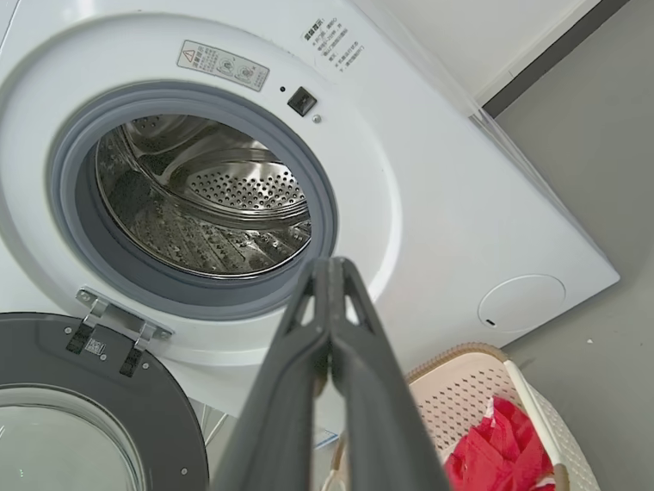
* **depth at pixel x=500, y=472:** 18.2 inches
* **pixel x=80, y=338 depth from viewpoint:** 21.9 inches
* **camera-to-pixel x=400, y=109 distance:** 16.0 inches
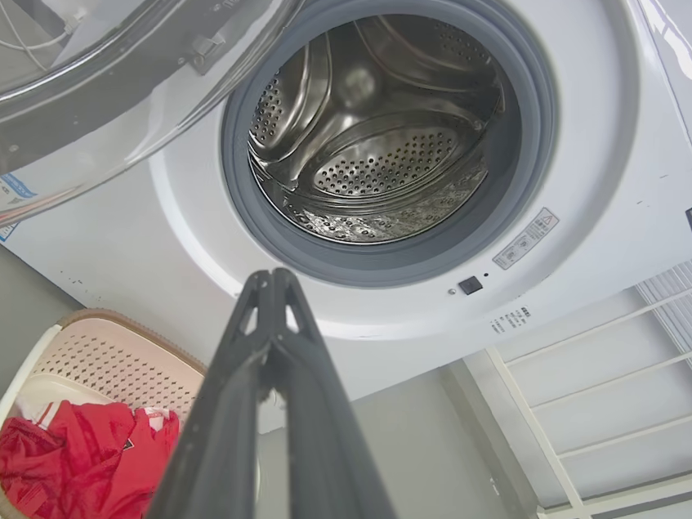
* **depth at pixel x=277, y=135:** 31.4 inches
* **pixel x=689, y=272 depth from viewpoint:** 54.3 inches
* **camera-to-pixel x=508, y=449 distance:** 67.0 inches
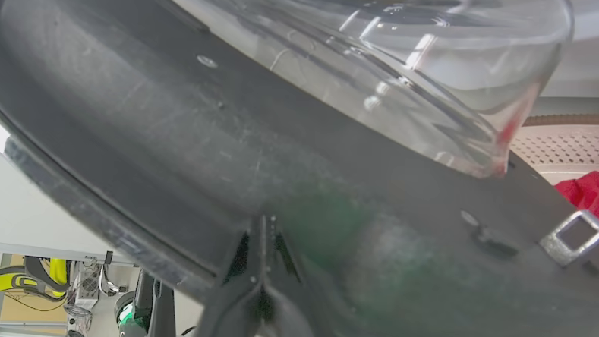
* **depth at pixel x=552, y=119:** 19.1 inches
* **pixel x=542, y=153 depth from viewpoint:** 22.4 inches
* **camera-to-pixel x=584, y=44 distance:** 15.9 inches
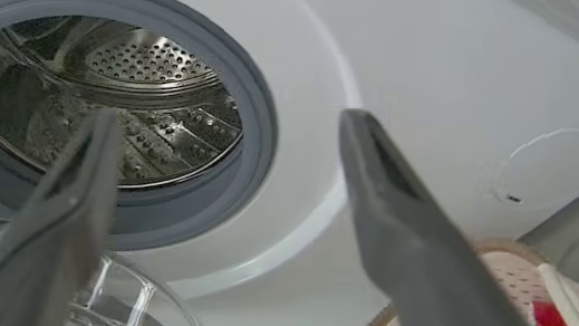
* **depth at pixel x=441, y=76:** 18.2 inches
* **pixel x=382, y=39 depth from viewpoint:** 16.9 inches
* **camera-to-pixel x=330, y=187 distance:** 22.6 inches
